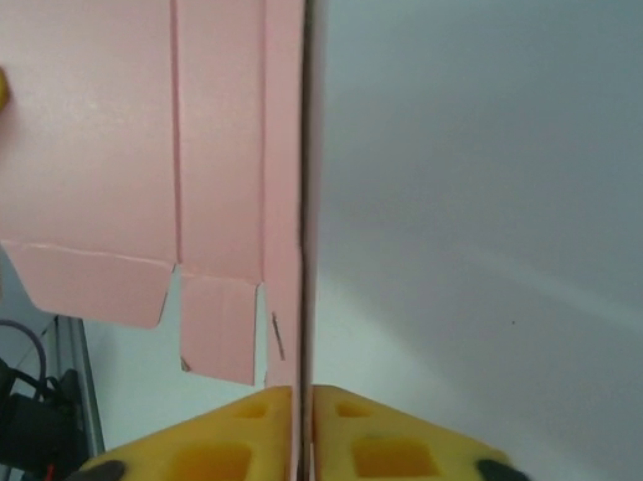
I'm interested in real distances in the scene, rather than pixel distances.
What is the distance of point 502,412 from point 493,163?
0.505ft

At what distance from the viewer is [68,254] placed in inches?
8.76

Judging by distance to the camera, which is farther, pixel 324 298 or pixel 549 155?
pixel 324 298

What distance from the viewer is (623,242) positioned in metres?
0.225

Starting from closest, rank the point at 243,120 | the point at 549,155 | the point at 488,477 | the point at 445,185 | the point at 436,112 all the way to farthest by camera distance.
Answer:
the point at 488,477, the point at 243,120, the point at 549,155, the point at 445,185, the point at 436,112

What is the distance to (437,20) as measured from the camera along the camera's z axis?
17.74 inches

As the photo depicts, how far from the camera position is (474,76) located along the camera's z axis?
36.8 centimetres

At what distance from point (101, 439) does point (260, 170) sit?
15.32 inches

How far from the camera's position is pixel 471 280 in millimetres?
270

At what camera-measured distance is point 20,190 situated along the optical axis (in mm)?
225

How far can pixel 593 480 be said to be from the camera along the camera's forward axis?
18.6cm

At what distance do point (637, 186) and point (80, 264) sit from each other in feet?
0.874

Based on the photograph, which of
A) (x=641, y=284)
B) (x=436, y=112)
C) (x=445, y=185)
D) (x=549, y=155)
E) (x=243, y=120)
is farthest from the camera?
(x=436, y=112)

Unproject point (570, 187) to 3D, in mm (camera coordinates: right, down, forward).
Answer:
(131, -28, 259)

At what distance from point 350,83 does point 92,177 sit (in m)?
0.351

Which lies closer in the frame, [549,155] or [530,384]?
[530,384]

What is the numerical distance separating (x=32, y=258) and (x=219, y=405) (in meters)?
0.183

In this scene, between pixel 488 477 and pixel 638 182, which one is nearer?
pixel 488 477

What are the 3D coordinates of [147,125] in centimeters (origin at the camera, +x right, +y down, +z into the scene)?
(-7.1, -4.7, 19.3)

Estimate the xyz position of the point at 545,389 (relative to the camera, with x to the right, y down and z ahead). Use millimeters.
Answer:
(97, 64, 215)

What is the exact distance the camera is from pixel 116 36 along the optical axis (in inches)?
7.37

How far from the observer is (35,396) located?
493 mm

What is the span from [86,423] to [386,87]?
442mm
